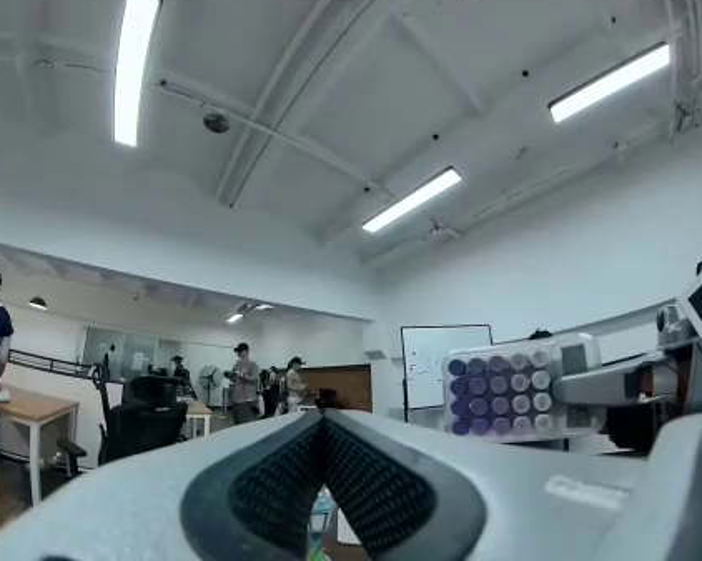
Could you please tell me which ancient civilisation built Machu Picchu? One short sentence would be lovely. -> Machu Picchu was built by the Inca civilisation.
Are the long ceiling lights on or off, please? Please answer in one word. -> On
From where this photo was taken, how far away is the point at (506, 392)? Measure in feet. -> 0.7 feet
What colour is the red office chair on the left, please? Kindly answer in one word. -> Black
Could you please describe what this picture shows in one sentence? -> A wide-angle view from a gripper shows a white-walled workspace with several people in the background, a whiteboard, an office chair, a wooden-topped table, and a clear case of purple and white round-topped items held at the right.
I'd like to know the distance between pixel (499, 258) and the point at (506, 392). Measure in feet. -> 10.9 feet
